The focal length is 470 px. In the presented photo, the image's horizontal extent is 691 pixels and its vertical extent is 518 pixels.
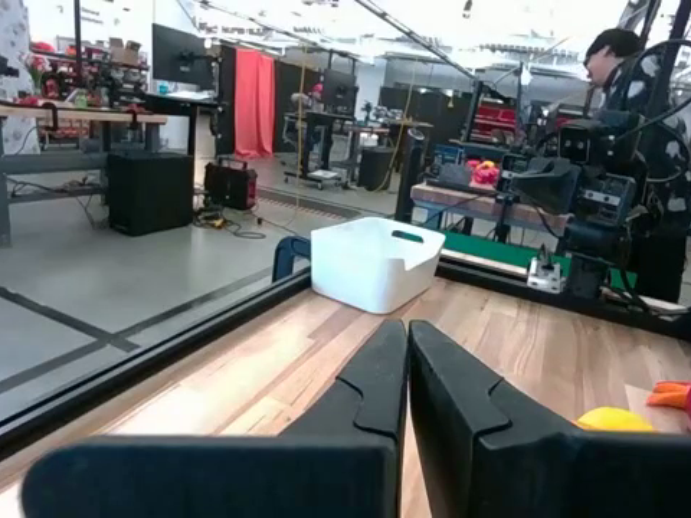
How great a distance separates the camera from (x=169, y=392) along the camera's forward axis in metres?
0.396

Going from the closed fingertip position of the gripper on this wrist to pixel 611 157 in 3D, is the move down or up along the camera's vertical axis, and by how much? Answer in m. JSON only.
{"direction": "up", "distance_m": 0.146}

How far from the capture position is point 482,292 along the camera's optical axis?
73.3 cm

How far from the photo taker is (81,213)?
12.784 feet

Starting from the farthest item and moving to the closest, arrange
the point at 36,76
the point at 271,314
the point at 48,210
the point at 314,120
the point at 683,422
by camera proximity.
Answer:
the point at 314,120 > the point at 48,210 > the point at 36,76 > the point at 271,314 > the point at 683,422

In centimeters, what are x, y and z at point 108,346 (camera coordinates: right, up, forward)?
(-103.3, -38.2, 207.6)

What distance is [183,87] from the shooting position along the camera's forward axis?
13.655 ft

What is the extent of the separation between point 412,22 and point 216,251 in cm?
320.2

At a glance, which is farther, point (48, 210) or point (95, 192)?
point (48, 210)

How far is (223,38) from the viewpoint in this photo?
5147 mm

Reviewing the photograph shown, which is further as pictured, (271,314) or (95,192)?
(95,192)

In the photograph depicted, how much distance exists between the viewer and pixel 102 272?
9.383 ft

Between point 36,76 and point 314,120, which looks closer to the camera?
point 36,76

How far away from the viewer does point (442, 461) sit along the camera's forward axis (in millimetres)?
73

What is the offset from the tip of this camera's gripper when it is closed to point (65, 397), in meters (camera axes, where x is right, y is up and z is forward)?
(-0.221, -0.083, 0.241)

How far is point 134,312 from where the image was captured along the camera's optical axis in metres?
2.404

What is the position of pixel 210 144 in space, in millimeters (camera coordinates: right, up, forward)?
(-1416, 1210, 5006)

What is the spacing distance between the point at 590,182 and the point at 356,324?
328 millimetres

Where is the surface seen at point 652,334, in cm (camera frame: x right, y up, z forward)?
(44.1, -10.8, 64.3)

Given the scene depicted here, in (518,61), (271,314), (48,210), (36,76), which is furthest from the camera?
(518,61)

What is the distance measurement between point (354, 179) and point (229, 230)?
2073mm

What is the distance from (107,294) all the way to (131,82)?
2.082 m

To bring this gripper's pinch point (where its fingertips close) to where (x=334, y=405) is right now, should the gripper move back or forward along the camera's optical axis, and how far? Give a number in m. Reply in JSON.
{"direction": "back", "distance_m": 0.043}

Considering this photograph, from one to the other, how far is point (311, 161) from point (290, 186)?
1.397 ft

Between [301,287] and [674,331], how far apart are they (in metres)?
0.537

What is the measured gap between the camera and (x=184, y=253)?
10.929 feet

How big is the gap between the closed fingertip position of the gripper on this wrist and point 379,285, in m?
0.476
